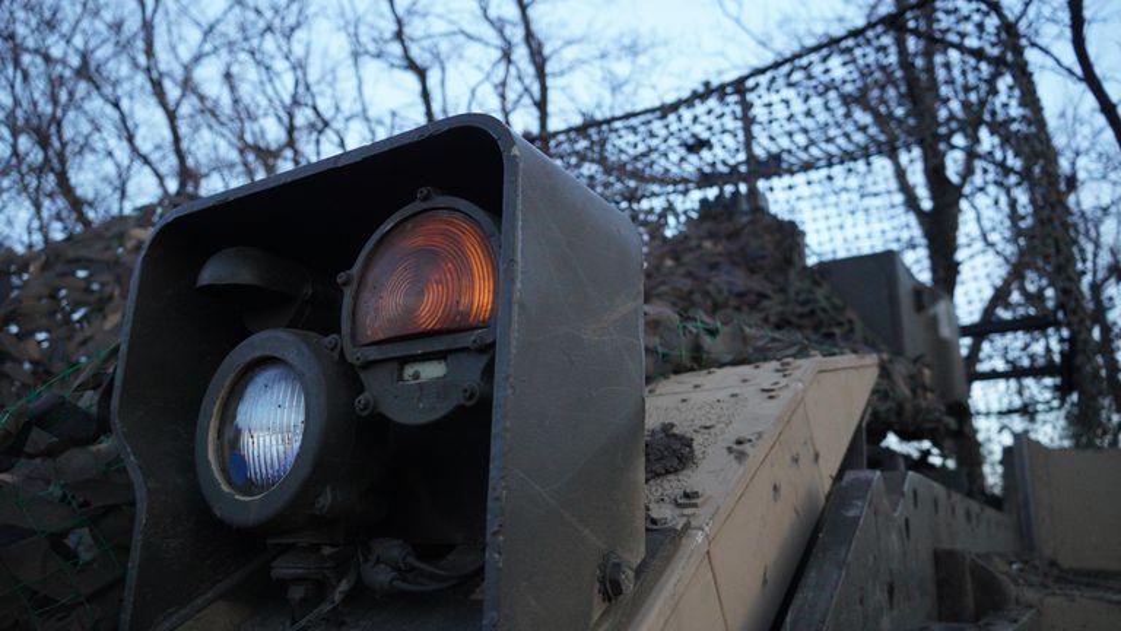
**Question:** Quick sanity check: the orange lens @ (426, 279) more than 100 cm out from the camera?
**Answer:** No.

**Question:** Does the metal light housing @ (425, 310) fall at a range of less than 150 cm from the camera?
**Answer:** Yes.

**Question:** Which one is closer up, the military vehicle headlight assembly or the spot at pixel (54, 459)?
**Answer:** The military vehicle headlight assembly is nearer the lens.

